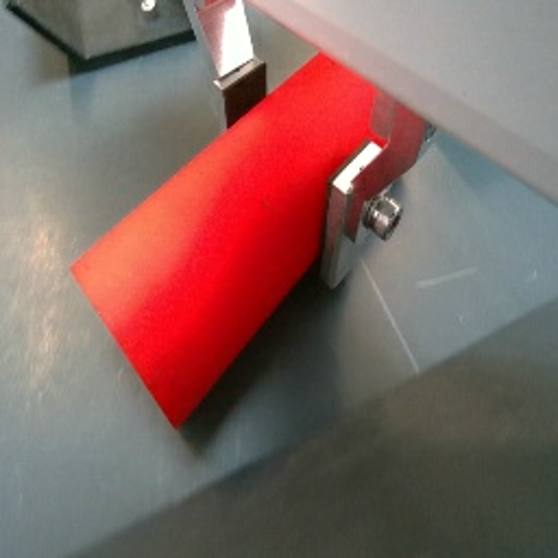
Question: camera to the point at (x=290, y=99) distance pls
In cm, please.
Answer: 14.1 centimeters

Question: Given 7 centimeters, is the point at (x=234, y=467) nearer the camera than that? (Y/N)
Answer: N

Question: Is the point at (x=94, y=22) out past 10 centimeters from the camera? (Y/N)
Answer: Y

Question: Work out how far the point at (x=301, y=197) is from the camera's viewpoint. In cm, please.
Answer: 12.5 centimeters

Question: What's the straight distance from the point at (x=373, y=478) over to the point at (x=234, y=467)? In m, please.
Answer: 0.049 meters

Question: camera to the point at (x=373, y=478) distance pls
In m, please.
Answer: 0.087 meters

